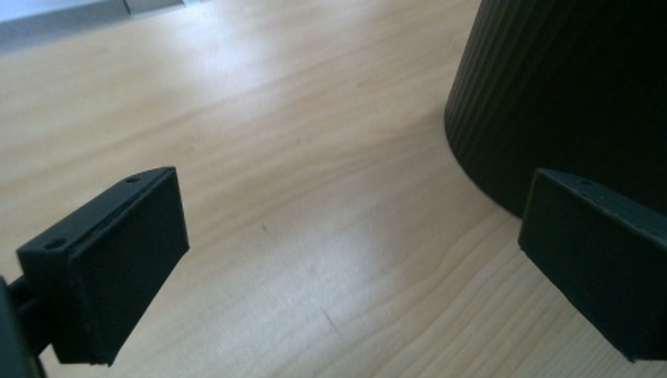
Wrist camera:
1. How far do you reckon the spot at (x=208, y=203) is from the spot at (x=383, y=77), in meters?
0.196m
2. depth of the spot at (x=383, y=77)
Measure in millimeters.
322mm
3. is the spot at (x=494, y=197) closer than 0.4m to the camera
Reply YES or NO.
YES
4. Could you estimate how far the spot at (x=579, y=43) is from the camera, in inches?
6.3in
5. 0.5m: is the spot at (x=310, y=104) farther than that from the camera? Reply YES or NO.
NO
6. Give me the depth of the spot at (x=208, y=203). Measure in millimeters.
236mm
